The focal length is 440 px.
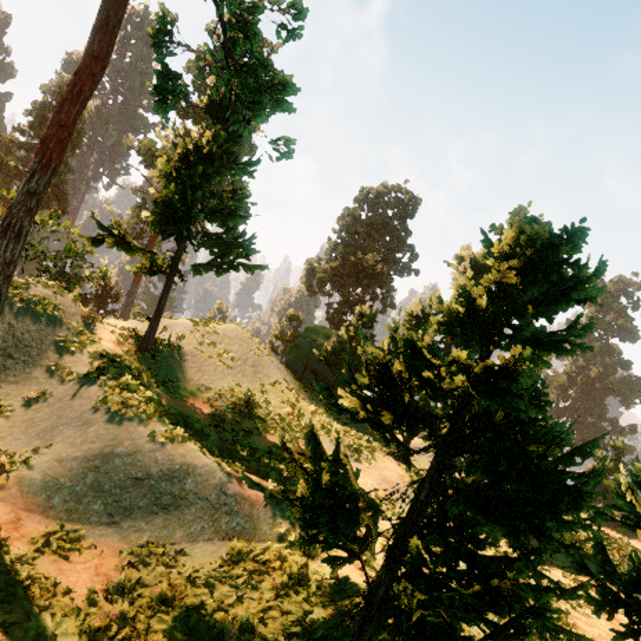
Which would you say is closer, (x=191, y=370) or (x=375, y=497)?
(x=375, y=497)

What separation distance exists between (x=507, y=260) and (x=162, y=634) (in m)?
7.76

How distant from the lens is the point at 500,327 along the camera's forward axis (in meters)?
4.31

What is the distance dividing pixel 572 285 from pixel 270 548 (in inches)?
332

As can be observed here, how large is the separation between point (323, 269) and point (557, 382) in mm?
47757

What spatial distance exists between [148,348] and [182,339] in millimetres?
2098

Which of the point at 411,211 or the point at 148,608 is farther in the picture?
the point at 411,211

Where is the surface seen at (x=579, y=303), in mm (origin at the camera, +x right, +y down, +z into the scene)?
(2223, -132, 4033)

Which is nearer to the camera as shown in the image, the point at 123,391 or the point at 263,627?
the point at 263,627

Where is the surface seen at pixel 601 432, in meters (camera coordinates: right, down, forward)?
(42.83, 17.42, 70.96)

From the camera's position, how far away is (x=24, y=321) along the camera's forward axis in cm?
1502

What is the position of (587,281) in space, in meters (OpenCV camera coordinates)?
(2.39, -0.34, 4.21)

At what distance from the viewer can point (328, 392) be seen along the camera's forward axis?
4.41 metres

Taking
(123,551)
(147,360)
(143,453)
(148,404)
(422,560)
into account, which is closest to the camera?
(422,560)

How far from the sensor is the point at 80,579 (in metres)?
7.93

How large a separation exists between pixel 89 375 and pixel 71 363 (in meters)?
1.12

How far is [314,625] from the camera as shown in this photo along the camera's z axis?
7.61 metres

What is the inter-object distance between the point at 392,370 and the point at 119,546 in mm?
8322

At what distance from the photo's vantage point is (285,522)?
1056 centimetres

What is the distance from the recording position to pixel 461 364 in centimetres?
405

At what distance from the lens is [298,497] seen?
4.47m

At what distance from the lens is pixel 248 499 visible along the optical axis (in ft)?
33.9

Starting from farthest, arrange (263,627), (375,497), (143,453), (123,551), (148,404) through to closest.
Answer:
(375,497) > (148,404) > (143,453) > (123,551) > (263,627)
